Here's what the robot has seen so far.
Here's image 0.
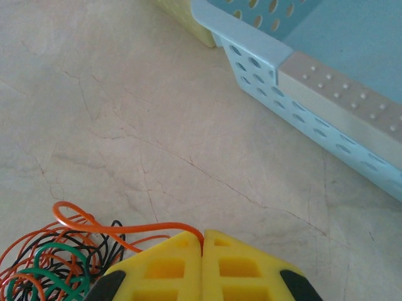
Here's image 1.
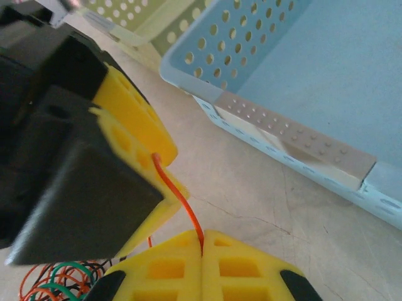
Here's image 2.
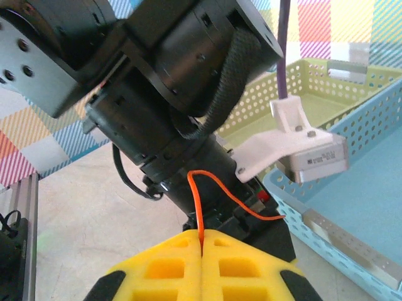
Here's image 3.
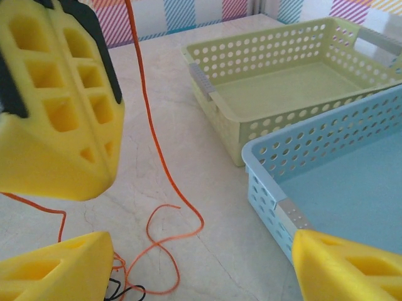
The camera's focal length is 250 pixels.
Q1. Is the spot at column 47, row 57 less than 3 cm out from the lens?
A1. No.

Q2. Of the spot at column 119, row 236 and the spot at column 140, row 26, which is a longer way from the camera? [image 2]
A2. The spot at column 119, row 236.

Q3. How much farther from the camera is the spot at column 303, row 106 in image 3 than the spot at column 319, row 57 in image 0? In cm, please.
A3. 8.6 cm.

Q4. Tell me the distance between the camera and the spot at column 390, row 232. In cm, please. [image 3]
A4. About 24.0 cm.

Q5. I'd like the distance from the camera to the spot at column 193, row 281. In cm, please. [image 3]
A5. About 22.4 cm.

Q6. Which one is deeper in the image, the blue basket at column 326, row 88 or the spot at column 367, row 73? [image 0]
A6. The spot at column 367, row 73.

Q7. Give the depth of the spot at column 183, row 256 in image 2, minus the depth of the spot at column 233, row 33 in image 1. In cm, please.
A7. -13.3 cm.

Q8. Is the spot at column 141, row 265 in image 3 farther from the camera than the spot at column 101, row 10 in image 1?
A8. No.

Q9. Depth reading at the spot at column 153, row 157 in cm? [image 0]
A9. About 19.6 cm.

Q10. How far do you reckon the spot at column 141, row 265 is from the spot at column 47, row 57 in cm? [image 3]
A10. About 21.5 cm.

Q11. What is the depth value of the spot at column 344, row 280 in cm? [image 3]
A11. About 6.2 cm.

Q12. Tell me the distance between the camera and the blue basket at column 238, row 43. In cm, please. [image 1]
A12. About 21.5 cm.

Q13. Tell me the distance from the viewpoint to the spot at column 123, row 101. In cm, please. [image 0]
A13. About 22.5 cm.

